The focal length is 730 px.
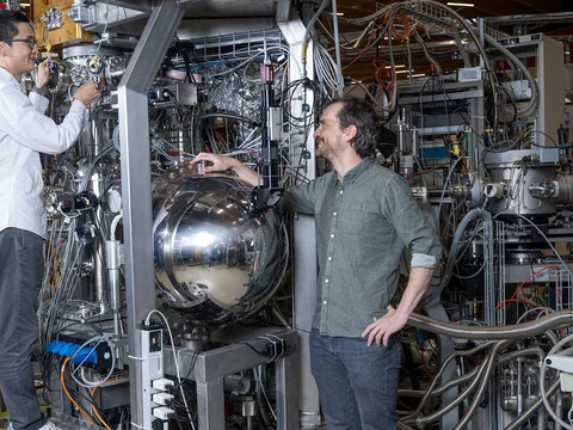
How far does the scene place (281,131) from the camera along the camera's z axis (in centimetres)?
245

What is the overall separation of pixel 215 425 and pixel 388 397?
1.85 ft

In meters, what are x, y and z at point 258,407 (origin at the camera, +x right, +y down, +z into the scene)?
(-0.11, 0.74, 2.81)

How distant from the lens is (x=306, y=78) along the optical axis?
2.54m

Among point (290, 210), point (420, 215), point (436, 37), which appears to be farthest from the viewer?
point (436, 37)

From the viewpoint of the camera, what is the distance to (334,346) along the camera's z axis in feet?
6.99

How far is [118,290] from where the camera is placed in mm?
2556

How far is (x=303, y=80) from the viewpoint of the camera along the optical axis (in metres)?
2.54

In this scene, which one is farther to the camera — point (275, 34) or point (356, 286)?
point (275, 34)

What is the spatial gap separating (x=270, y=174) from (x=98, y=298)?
3.53 feet

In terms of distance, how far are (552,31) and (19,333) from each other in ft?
31.4

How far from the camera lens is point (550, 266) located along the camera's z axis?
3222 mm

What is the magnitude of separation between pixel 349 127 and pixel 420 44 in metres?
2.26

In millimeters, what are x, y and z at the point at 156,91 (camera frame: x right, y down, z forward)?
(-473, -451, 2666)

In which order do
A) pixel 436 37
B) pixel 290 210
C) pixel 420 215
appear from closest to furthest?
pixel 420 215
pixel 290 210
pixel 436 37

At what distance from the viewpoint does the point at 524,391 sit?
3.12 meters

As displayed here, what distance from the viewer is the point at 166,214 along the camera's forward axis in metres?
2.34

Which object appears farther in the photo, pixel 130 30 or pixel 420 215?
pixel 130 30

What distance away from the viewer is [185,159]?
2.77 metres

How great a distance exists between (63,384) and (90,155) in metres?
0.90

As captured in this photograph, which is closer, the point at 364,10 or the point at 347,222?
the point at 347,222

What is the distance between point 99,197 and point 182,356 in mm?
757

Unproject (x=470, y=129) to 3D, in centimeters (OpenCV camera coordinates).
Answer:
(95, -44, 381)
